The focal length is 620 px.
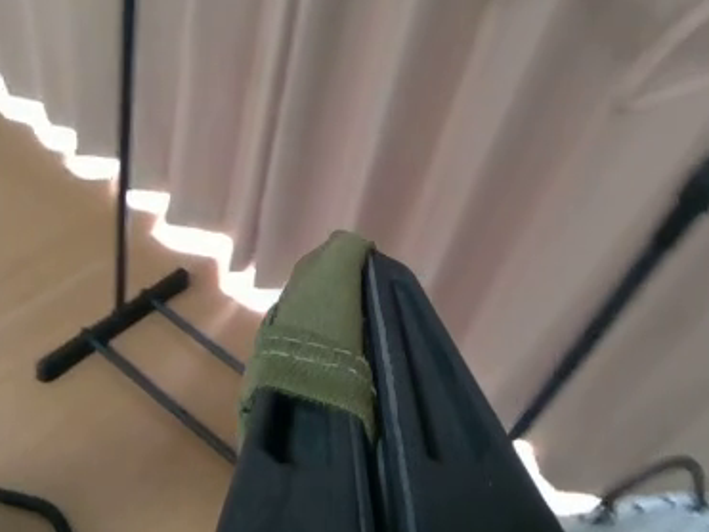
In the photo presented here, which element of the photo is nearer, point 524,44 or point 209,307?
point 524,44

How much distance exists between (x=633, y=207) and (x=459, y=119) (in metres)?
0.287

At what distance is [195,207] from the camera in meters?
1.364

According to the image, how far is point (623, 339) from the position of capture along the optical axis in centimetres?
107.1

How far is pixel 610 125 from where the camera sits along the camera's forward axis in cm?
89.5

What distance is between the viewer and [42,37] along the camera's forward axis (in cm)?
131.4

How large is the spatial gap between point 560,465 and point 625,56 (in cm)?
82.2

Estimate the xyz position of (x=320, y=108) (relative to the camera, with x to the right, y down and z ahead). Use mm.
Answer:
(-62, -269, 1081)

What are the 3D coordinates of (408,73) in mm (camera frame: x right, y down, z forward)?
(78, -290, 968)

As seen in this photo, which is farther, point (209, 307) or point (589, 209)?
point (209, 307)

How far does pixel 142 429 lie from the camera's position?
3.533 feet

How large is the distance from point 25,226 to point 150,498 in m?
0.707

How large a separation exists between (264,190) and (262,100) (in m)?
0.188

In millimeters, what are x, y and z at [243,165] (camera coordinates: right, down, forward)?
(-226, -200, 1251)

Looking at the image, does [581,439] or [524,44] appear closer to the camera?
[524,44]

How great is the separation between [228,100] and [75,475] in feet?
2.367

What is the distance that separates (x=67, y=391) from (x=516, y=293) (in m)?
0.831

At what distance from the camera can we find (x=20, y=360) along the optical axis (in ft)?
3.693

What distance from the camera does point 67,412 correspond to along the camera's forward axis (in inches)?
42.26

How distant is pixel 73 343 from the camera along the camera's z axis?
1146mm

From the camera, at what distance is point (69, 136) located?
1472mm
